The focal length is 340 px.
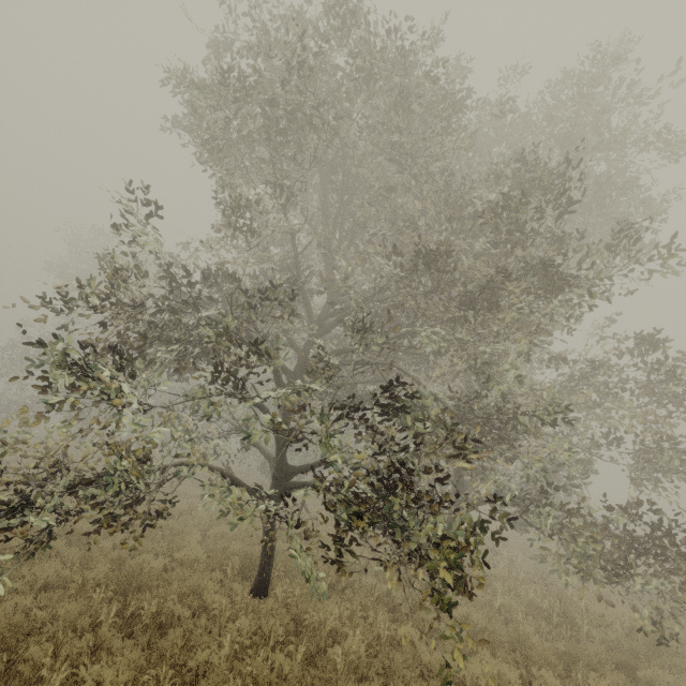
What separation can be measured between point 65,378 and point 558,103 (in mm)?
14930

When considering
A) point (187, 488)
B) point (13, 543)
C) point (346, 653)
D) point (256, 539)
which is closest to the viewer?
point (346, 653)

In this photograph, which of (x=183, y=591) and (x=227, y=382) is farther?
(x=183, y=591)

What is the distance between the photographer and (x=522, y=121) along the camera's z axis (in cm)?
1084

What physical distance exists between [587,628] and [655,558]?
301 cm

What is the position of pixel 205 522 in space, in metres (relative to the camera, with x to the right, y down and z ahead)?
(-4.61, 6.01, 11.48)

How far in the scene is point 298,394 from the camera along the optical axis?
605cm

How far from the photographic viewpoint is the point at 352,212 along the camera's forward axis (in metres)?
10.0

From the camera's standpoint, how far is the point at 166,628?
6.00 m

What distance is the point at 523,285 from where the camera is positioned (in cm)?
629

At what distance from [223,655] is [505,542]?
50.5 ft

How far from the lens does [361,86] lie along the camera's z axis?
741 cm

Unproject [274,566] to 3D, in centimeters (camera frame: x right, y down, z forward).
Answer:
(-164, 538, 826)

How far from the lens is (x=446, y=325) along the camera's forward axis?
7820 millimetres

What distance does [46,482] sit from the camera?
5.48 m

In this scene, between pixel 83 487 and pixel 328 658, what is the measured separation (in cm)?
511

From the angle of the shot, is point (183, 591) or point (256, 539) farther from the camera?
point (256, 539)

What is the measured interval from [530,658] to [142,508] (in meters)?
11.5

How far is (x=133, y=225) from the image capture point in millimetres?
5055

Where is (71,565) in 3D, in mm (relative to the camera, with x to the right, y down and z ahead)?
(-5910, 4838, 7461)

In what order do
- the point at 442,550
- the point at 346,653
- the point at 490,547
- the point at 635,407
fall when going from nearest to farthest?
the point at 442,550 < the point at 346,653 < the point at 635,407 < the point at 490,547

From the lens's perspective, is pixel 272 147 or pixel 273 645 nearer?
pixel 273 645

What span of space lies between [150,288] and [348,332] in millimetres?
7630
